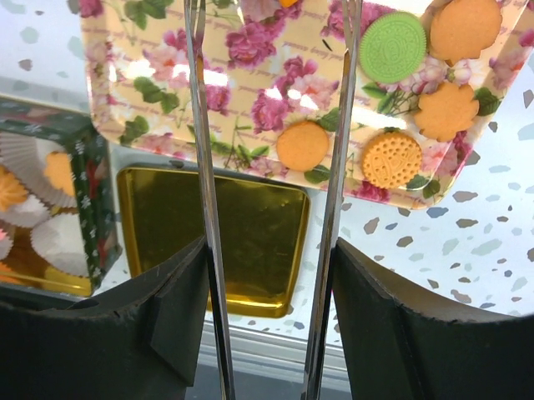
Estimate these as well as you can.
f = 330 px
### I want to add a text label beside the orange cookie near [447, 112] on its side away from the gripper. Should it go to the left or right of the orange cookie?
right

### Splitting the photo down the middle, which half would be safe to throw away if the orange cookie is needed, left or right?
left

